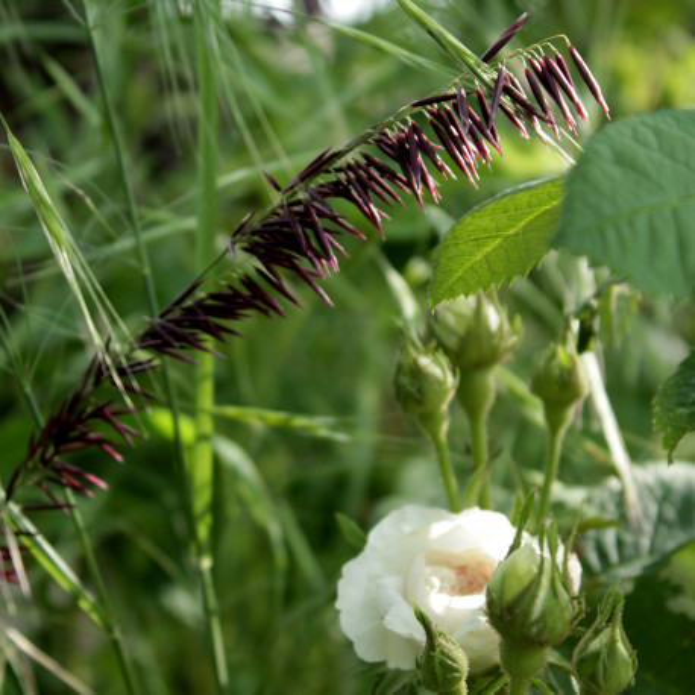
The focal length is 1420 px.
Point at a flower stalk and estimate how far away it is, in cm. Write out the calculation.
Pixel: (557, 408)
Edge pixels: (539, 528), (568, 334)
Span in the image = √((568 - 539)² + (528 - 334)²) = 196 px
Real span ≈ 3.8 cm
Distance = focal length · real span / span in the image = 1420 · 3.8 / 196 = 27.5 cm
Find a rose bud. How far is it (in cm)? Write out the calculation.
Pixel: (530, 609)
Edge pixels: (525, 680), (533, 547)
Span in the image = √((533 - 525)² + (680 - 547)²) = 133 px
Real span ≈ 2.1 cm
Distance = focal length · real span / span in the image = 1420 · 2.1 / 133 = 22.4 cm
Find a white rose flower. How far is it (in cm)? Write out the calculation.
Pixel: (427, 581)
Edge pixels: (345, 630), (515, 533)
Span in the image = √((515 - 345)² + (630 - 533)²) = 196 px
Real span ≈ 3.6 cm
Distance = focal length · real span / span in the image = 1420 · 3.6 / 196 = 26.1 cm
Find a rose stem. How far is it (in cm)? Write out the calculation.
Pixel: (478, 430)
Edge pixels: (477, 369), (480, 506)
Span in the image = √((480 - 477)² + (506 - 369)²) = 137 px
Real span ≈ 2.7 cm
Distance = focal length · real span / span in the image = 1420 · 2.7 / 137 = 28.0 cm
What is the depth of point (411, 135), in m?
0.232
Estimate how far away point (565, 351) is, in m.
0.273
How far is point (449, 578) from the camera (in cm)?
26.4
